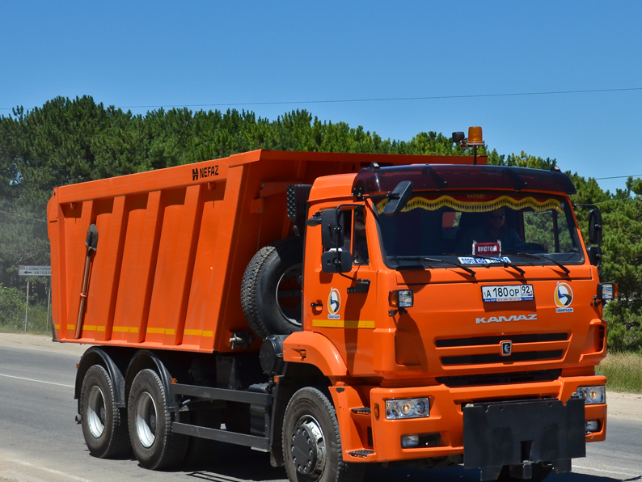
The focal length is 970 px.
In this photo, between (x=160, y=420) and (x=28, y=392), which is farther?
(x=28, y=392)

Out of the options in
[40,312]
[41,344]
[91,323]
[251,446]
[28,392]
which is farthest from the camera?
[40,312]

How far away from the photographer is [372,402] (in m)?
7.36

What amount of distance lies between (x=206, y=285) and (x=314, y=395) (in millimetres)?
2174

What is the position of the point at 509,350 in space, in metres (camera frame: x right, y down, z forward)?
(1.49, 0.87, 7.63)

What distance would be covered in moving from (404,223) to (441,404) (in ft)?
4.68

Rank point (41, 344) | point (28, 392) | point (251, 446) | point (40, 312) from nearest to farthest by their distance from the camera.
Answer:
point (251, 446), point (28, 392), point (41, 344), point (40, 312)

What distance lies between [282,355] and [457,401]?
5.79 feet

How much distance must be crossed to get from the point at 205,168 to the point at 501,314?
355cm

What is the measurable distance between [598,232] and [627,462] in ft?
10.8

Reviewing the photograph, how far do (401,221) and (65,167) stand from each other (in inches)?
1915

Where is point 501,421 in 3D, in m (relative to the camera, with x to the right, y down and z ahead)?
(1.41, 1.41, 7.51)

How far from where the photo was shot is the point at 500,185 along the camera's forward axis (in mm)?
8034

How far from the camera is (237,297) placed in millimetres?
9325

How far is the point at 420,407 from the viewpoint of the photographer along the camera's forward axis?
732 centimetres

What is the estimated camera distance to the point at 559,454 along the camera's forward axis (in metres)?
7.75

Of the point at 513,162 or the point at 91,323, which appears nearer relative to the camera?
the point at 91,323

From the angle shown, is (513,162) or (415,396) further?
(513,162)

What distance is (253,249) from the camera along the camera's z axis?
9.25 metres

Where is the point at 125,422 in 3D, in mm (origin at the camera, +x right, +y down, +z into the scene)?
(-2228, 2073, 11136)

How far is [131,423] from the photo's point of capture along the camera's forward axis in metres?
10.9

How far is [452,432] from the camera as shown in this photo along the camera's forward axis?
7431 millimetres

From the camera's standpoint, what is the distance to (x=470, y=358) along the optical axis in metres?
7.54
